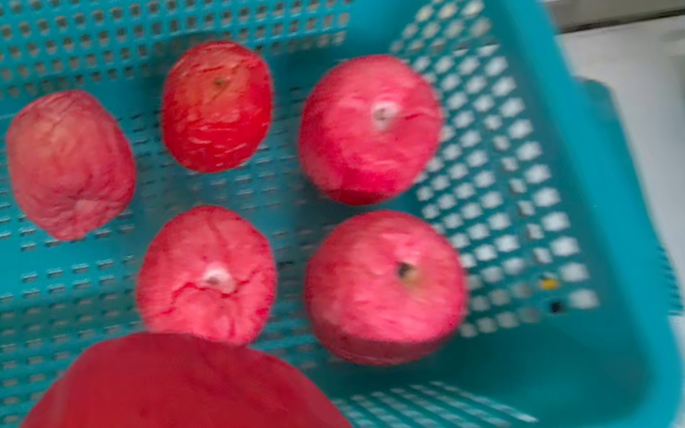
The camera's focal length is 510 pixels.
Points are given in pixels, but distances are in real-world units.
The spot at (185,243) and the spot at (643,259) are 17.9 cm apart.
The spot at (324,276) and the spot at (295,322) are 5.3 cm apart.
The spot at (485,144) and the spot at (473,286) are 6.8 cm apart.
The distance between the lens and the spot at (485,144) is 28.2 cm.
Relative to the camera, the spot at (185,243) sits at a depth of 22.8 cm.
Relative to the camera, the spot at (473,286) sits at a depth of 29.4 cm.
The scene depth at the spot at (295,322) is 29.2 cm.
